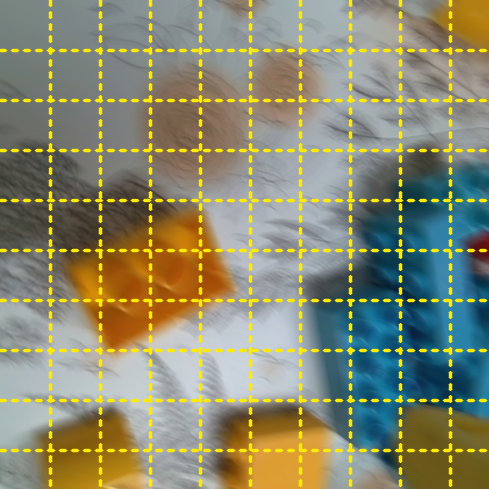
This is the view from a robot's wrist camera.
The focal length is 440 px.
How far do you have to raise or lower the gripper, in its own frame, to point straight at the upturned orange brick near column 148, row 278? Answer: 0.6 cm up relative to the gripper axis.
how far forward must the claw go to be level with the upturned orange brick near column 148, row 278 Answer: Approximately 5.9 cm.
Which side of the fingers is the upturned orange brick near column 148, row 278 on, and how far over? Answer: Close to 1.3 cm left.
